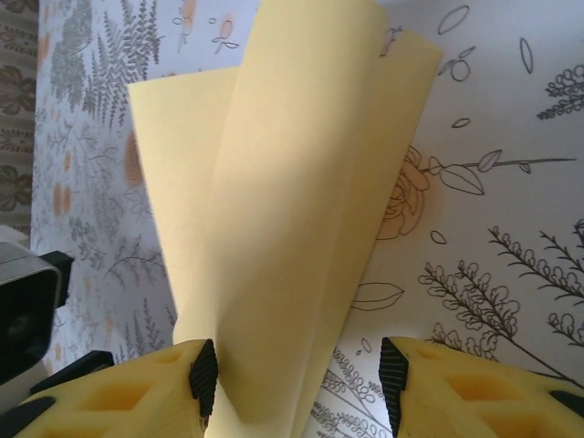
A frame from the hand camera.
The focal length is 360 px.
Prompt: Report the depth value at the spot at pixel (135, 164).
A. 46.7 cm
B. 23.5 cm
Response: B.

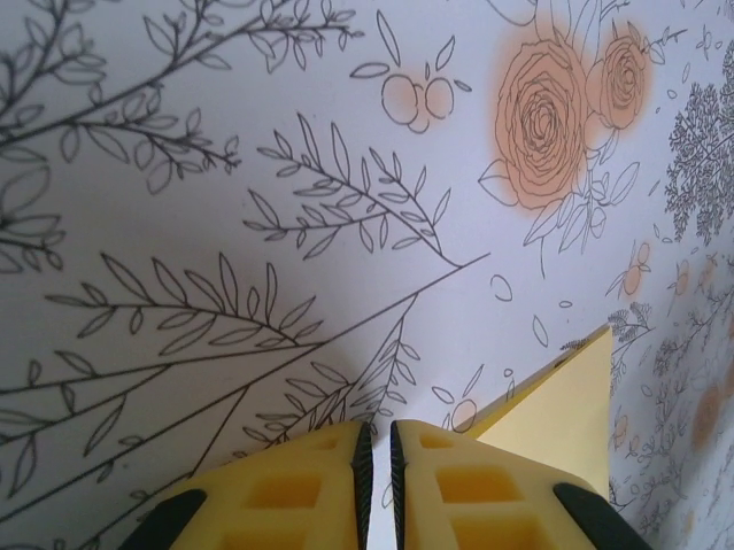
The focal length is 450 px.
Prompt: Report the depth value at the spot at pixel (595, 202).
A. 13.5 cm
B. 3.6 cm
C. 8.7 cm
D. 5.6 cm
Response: A.

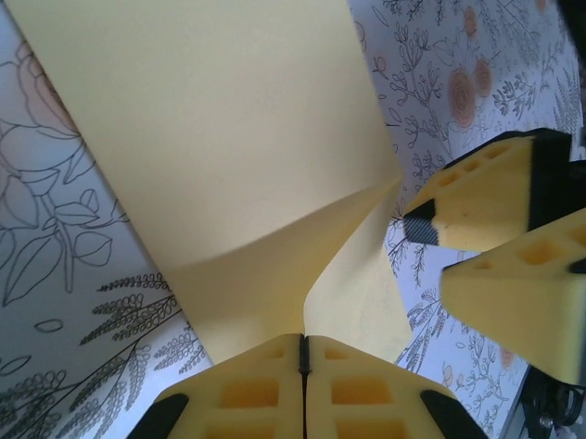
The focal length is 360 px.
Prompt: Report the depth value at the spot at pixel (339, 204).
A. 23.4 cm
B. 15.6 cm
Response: B.

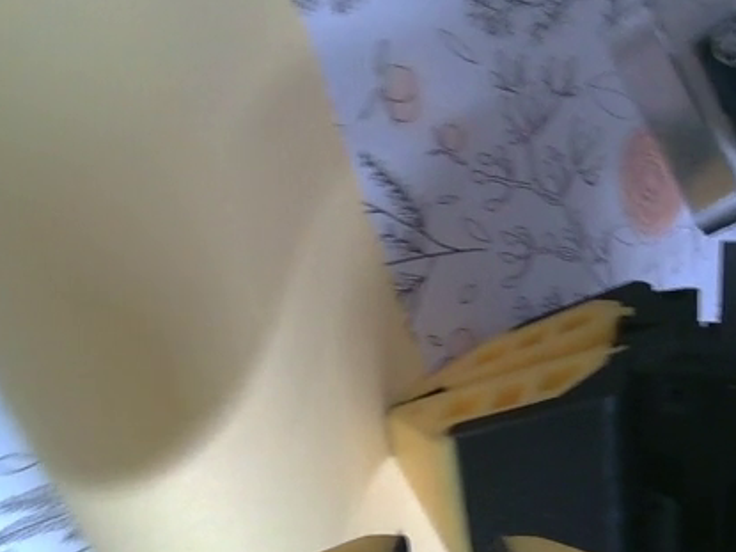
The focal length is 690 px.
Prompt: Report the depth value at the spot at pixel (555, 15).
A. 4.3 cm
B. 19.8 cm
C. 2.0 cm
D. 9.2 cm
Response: B.

